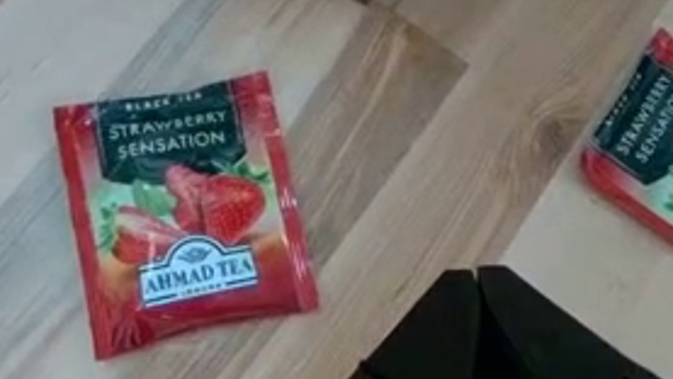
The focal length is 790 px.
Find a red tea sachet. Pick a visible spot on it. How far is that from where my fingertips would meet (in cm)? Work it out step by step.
Where the fingertips would meet: pixel (481, 308), depth ≈ 11.0 cm
Red tea sachet: pixel (190, 236), depth ≈ 23.1 cm
Forward = object depth - fingertip depth = 23.1 - 11.0 = 12.1 cm
Right of the fingertips ≈ -7.4 cm
Down from the fingertips ≈ 0.0 cm
Straight-line distance = √(forward² + right² + down²) = √(12.1² + (-7.4)² + 0.0²) = 14.2 cm
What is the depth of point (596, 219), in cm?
25.7
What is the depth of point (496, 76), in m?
0.27
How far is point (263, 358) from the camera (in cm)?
23.0
